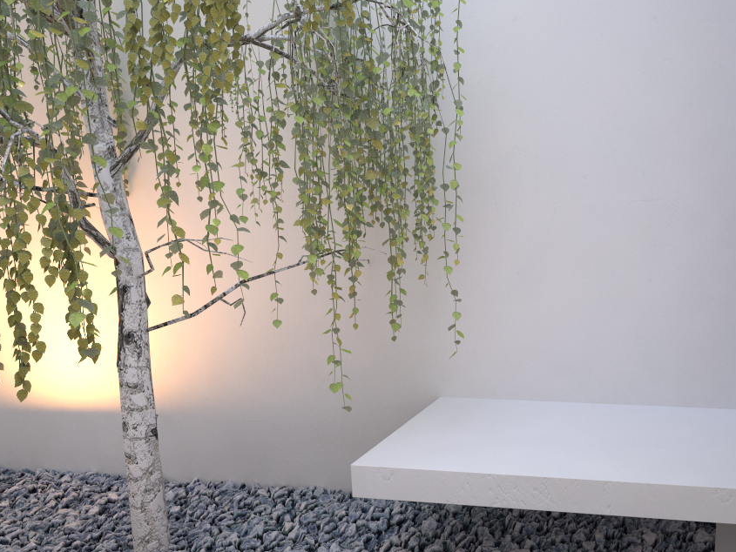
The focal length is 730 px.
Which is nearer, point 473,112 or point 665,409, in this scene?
point 665,409

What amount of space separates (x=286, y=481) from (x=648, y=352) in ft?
5.26

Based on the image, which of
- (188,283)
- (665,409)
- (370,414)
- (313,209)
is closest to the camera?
(313,209)

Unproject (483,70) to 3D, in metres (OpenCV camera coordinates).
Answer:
(0.38, -0.72, 2.61)

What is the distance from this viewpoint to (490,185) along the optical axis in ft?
8.69

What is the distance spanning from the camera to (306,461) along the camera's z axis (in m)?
3.16

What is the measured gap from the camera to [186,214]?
10.6ft

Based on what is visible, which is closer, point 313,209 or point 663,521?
point 313,209

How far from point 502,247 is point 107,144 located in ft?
4.18

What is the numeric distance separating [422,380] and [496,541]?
69 cm

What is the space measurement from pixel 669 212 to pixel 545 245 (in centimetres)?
46

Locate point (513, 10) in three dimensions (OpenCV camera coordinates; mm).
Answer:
(469, -914, 2532)

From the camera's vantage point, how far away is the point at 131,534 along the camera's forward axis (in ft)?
9.79

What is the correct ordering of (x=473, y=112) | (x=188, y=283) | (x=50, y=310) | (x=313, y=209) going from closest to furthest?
(x=313, y=209) < (x=473, y=112) < (x=188, y=283) < (x=50, y=310)

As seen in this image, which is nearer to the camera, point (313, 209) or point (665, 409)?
point (313, 209)

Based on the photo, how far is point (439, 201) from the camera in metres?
2.75

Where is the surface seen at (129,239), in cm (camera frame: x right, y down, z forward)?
(-73, -11, 268)

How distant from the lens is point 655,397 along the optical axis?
2.46 m

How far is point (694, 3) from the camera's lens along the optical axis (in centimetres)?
225

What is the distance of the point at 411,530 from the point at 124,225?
1385 mm

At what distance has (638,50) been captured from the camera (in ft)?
7.71

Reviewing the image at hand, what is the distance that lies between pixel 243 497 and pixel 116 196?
1.26 meters

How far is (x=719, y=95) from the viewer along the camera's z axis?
2.24 m
